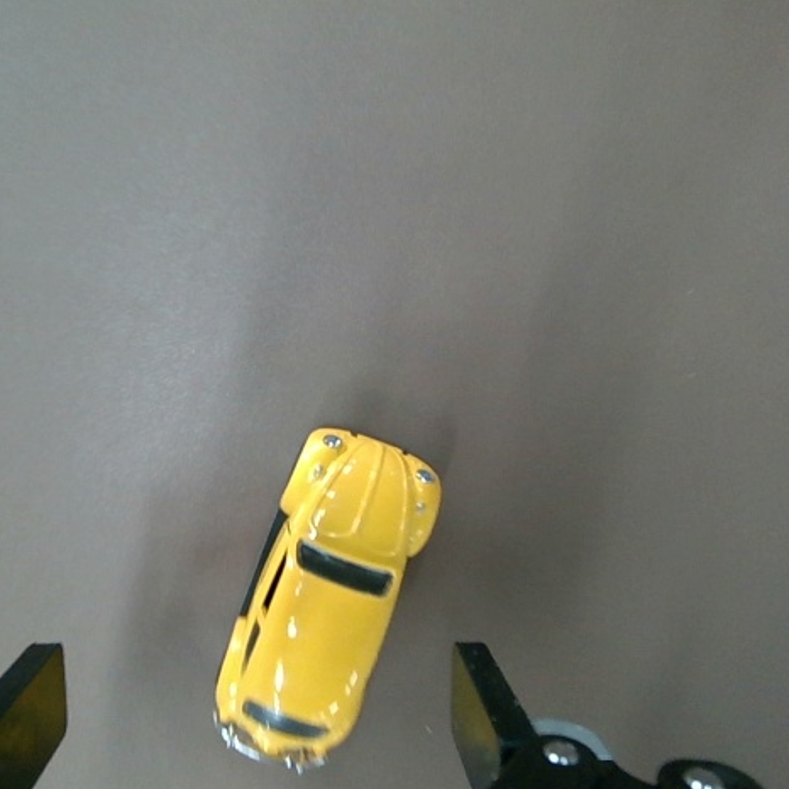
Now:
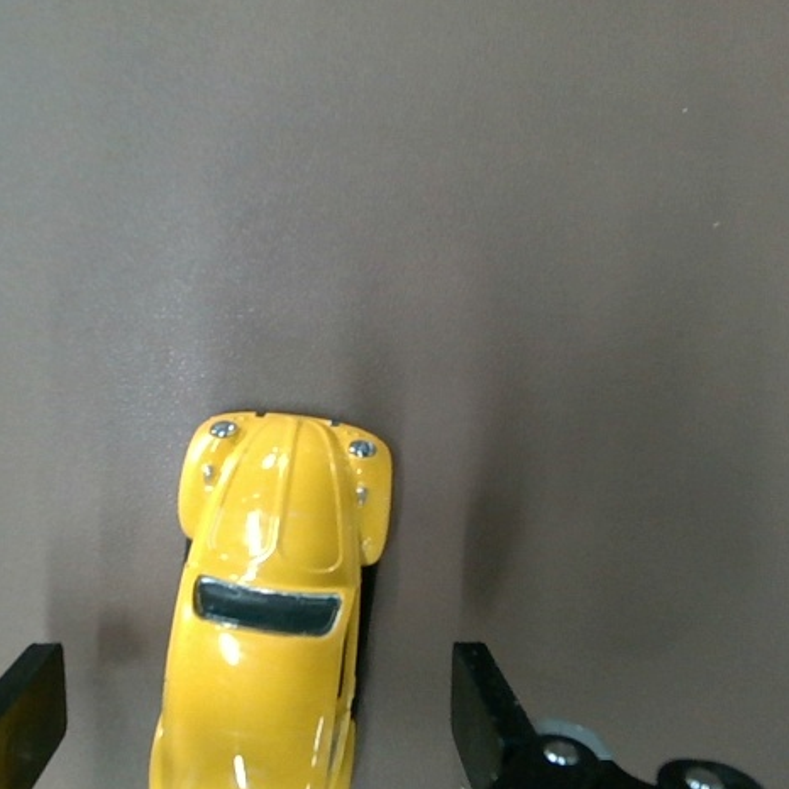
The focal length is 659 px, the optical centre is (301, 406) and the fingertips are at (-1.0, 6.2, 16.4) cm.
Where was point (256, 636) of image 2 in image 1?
[335, 589]
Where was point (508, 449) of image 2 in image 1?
[531, 492]
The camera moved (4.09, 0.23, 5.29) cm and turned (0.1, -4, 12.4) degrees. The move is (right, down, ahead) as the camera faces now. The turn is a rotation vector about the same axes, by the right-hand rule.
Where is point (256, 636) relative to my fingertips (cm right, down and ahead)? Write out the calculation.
Match in image 1: (335, 589)
Lens distortion: small
With the camera's turn undone = (335, 589) rotated by (-0.1, 4, -12.4) degrees = (420, 575)
Parallax in x = 420 − 256 = 164 px
Pixels from centre = 420 − 301 = 119 px
Depth = (focal length × move right − pixels from centre × move ahead) / parallax = (659 × 4.09 − 119 × 5.29) / 164 = (2695.31 − 629.51) / 164 = 2065.8 / 164 = 12.6 cm
Right of the camera = (x − centre x) × depth / focal length = (256 − 301) × 12.6 / 659 = -0.9 cm
Down from the camera = (y − centre y) × depth / focal length = (636 − 406) × 12.6 / 659 = 4.4 cm
Offset = (right, down, depth) − fingertips = (-0.9, 4.4, 12.6) − (-1.0, 6.2, 16.4) = (0.1, -1.8, -3.8) cm
Between the fingers? no
